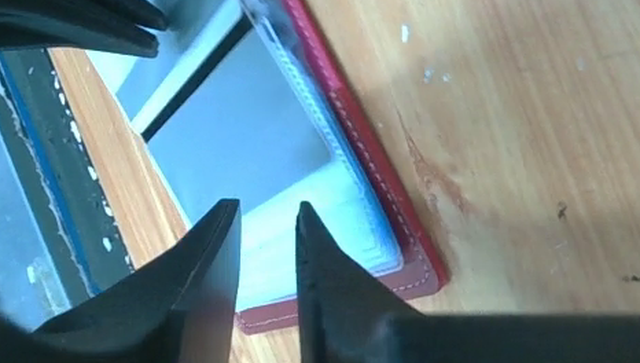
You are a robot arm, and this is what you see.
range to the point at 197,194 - 0.206 m
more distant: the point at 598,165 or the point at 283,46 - The point at 283,46
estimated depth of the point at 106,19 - 0.158 m
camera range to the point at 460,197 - 0.142 m
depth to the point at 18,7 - 0.139 m
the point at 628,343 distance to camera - 0.034 m
